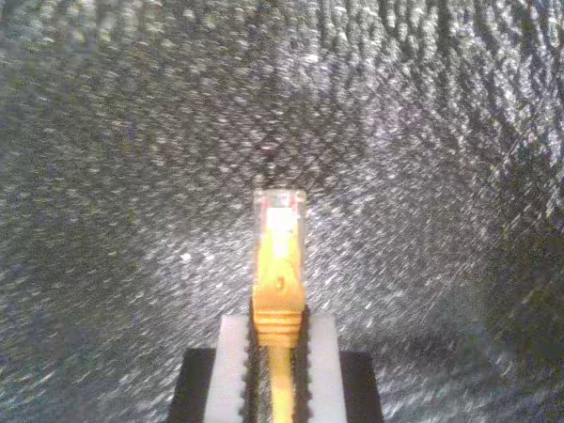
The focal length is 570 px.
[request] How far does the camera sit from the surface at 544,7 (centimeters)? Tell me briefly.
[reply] The camera is separated from the surface at 544,7 by 29.7 cm.
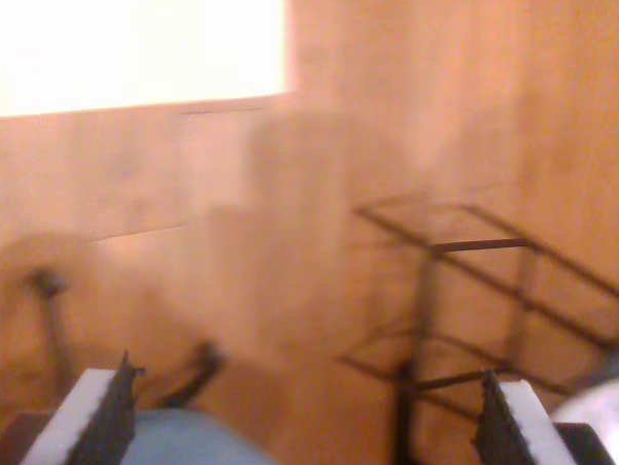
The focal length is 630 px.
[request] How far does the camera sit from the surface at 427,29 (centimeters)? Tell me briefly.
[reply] The camera is separated from the surface at 427,29 by 38.7 cm.
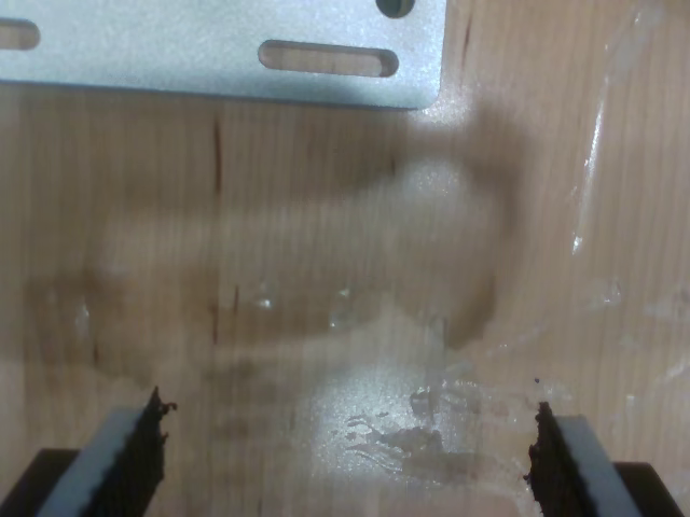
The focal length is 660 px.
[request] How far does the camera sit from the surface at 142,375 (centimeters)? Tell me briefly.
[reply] The camera is separated from the surface at 142,375 by 15.5 cm.
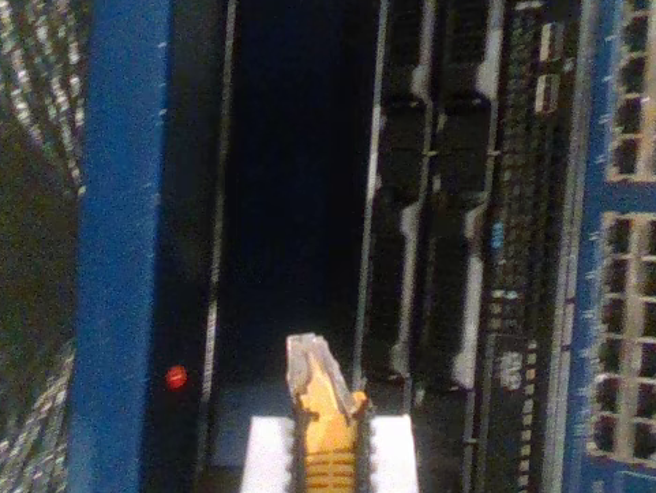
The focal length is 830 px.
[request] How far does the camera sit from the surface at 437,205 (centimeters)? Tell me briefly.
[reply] The camera is separated from the surface at 437,205 by 32.9 cm.
